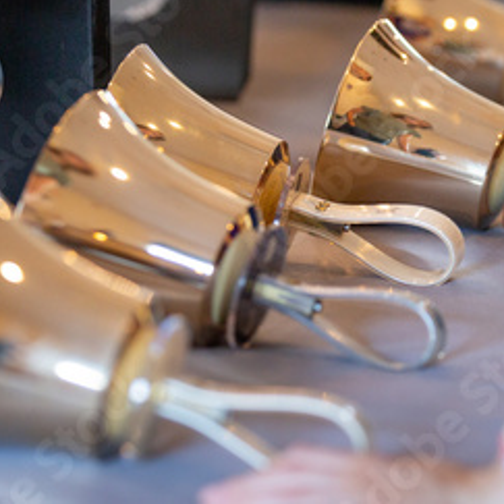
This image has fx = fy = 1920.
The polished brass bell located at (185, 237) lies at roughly 105.2 cm from the camera.
